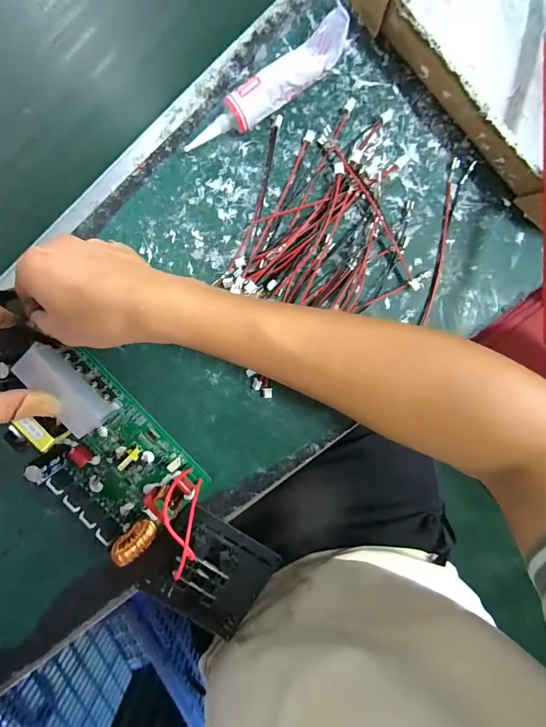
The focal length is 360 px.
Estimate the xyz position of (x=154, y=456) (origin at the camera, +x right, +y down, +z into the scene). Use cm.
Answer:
(-10.3, 8.0, 31.0)

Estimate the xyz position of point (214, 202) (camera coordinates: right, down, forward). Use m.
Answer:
(-0.047, -0.127, 0.280)

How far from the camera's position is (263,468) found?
0.317 m

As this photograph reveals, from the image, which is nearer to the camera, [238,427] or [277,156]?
[277,156]

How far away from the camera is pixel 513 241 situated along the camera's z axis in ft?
0.927

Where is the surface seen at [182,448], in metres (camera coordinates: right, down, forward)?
(-0.078, 0.073, 0.311)

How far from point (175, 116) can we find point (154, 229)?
87 millimetres

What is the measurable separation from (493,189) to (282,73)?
17.6 centimetres

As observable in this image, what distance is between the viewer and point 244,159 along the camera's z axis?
0.902 feet

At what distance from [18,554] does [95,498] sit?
0.387 feet

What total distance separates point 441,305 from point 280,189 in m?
0.155

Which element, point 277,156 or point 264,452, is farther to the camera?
point 264,452

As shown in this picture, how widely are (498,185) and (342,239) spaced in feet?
0.393

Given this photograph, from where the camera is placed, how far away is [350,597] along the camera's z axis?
0.352 m

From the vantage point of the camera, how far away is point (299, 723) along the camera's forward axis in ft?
0.787

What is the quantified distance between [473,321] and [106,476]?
33.1cm

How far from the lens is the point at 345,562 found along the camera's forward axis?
38.8 cm

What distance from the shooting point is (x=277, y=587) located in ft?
1.342

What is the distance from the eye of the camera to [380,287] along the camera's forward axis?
11.33 inches

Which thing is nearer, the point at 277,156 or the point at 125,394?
the point at 277,156

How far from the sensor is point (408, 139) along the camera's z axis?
10.71 inches
